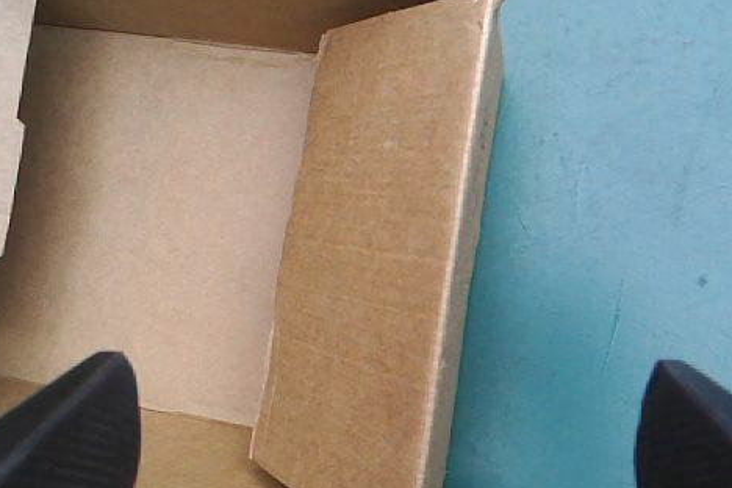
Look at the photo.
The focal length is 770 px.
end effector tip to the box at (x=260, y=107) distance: 10.5 inches
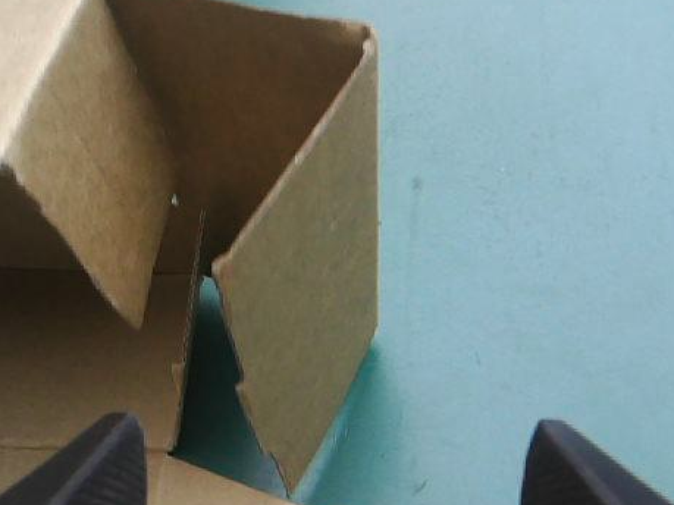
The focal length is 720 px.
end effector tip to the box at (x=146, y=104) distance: 8.9 inches
